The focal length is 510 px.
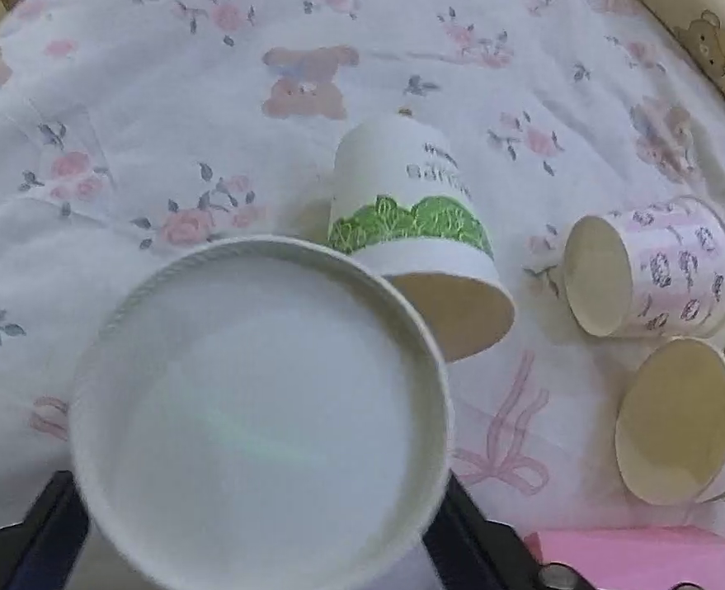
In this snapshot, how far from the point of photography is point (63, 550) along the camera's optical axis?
0.080 m

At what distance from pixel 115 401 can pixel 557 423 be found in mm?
192

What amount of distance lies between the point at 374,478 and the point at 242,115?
0.718 feet

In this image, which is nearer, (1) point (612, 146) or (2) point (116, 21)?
(2) point (116, 21)

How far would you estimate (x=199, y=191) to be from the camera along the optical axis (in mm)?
225

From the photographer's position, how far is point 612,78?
317mm

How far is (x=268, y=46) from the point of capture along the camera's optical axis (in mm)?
269

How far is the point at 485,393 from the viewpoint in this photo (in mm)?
210

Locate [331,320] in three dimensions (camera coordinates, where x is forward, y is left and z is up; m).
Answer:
(0.081, 0.005, -0.004)

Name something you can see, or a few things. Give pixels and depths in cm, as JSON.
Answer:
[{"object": "pink box", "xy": [637, 566], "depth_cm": 14.4}]

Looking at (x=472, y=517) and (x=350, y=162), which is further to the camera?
(x=350, y=162)

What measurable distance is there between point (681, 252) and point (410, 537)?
7.35 inches

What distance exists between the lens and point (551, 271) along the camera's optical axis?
237mm

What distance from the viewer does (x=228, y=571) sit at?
0.207ft

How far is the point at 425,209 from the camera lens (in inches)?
6.50

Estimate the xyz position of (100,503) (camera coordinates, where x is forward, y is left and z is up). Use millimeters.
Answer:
(61, 37, -30)

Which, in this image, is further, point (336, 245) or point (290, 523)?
point (336, 245)

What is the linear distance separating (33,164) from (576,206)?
288 mm
